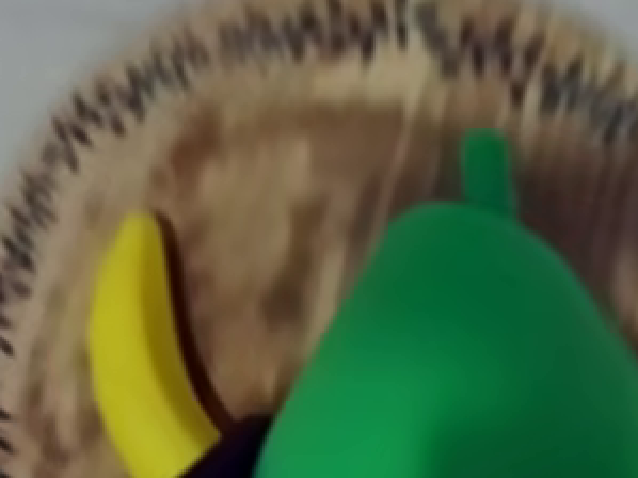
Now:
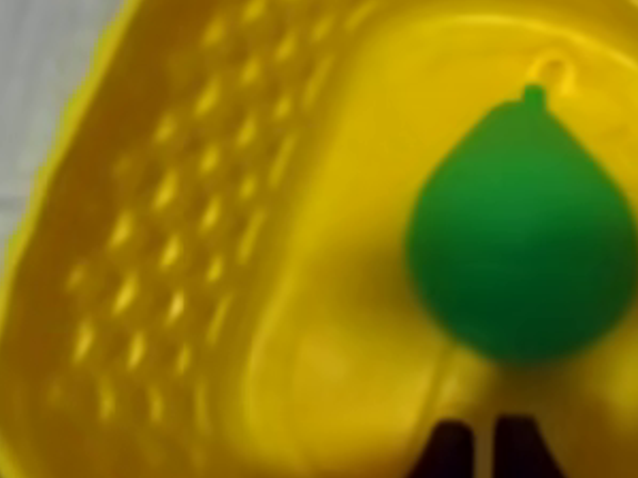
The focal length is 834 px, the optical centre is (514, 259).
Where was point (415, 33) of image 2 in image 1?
out of view
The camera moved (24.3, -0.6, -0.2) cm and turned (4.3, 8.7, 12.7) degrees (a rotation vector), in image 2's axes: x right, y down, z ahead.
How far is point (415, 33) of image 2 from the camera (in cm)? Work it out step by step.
Same point in image 1: out of view, so can't triangulate
Depth ≈ 26.6 cm
